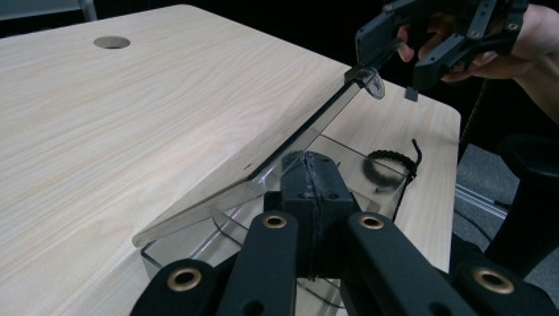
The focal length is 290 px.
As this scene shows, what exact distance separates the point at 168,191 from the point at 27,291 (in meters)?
0.109

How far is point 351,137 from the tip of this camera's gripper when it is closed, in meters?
0.265

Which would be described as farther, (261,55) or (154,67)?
(261,55)

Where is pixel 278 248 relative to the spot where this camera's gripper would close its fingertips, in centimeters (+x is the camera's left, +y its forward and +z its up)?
(1.0, -5.2, -1.2)

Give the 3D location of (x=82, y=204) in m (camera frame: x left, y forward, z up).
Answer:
(0.158, 0.227, -0.037)

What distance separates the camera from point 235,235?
9.13 inches

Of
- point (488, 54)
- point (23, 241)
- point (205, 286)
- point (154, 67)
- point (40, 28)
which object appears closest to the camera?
point (205, 286)

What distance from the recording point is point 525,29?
9.27 inches

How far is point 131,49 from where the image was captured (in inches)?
16.93

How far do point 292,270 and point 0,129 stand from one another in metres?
0.345

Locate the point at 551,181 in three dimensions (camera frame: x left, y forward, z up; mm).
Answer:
(-327, 341, -27)

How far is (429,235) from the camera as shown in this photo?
268 millimetres

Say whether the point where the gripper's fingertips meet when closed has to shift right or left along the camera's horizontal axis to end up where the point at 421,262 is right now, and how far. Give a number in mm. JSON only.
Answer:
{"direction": "right", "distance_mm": 19}

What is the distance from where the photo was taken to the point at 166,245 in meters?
0.215

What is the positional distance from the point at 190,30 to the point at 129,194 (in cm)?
38.1

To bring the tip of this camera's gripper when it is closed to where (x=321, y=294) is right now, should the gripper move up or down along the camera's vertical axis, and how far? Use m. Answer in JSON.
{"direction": "down", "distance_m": 0.092}

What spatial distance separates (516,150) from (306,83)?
0.300 meters

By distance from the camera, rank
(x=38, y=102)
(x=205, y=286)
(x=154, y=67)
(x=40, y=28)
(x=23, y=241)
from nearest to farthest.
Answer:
(x=205, y=286) → (x=23, y=241) → (x=38, y=102) → (x=154, y=67) → (x=40, y=28)

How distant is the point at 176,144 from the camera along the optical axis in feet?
0.976

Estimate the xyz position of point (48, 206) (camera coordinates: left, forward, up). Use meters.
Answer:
(0.180, 0.221, -0.037)

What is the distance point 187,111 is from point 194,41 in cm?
21.0

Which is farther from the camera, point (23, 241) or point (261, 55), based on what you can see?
point (261, 55)

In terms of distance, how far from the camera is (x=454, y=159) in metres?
0.368

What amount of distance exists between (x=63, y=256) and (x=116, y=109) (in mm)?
178

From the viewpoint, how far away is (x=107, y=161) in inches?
10.39

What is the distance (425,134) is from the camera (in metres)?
0.401

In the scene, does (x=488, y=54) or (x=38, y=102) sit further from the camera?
(x=38, y=102)
